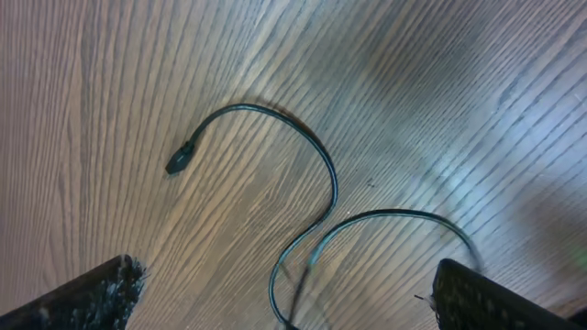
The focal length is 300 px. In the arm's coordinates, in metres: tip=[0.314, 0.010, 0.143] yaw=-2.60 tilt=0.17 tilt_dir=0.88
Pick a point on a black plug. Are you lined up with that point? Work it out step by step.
Black plug: pixel (180, 159)
Spot straight below the gripper: (324, 117)
Gap right in the image ≈ -0.128 m
Gap up in the image ≈ -0.048 m
Image right, in the arm's axes = (cos(yaw), sin(yaw)) = (cos(-2.60), sin(-2.60)) = (-0.857, -0.516)
Image up, in the arm's axes = (-sin(yaw), cos(yaw)) = (0.516, -0.857)
Move = gap right × image right + gap up × image up = -0.128 × (-0.857, -0.516) + (-0.048) × (0.516, -0.857) = (0.085, 0.107) m
New position = tip + move = (0.314, 0.010) + (0.085, 0.107) = (0.399, 0.117) m
Distance to move = √(0.085² + 0.107²) = 0.137 m
Lined up (within 0.02 m)? 0.137 ≥ 0.02, so no
